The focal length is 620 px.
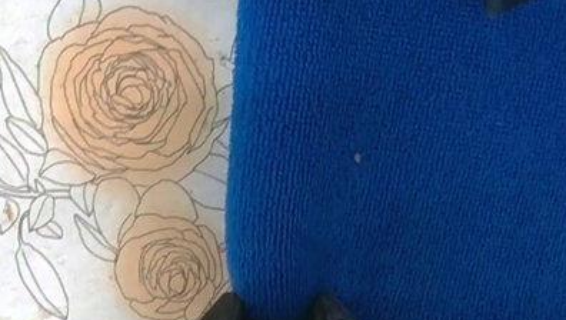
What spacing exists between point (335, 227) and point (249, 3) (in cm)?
5.2

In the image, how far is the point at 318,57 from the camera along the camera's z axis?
0.446 ft

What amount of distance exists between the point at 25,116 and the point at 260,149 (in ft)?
0.180

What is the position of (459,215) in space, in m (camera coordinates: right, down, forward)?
(0.040, 0.013, 0.140)

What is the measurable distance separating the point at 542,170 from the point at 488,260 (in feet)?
0.078

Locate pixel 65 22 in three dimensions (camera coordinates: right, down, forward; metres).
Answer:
(-0.049, -0.030, 0.142)

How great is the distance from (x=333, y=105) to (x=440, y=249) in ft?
0.134

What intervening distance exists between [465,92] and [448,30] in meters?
0.014

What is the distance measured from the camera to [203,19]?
0.144m

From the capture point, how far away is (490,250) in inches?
5.55

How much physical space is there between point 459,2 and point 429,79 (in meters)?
0.018

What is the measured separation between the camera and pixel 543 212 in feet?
0.465

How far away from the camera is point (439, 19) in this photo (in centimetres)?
13.9

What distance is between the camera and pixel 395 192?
0.458ft

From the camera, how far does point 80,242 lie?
0.478 ft

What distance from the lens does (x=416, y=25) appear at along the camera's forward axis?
13.9 cm

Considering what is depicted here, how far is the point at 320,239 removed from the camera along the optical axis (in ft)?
0.451

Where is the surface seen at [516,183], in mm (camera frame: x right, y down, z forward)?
(53, 6, 141)
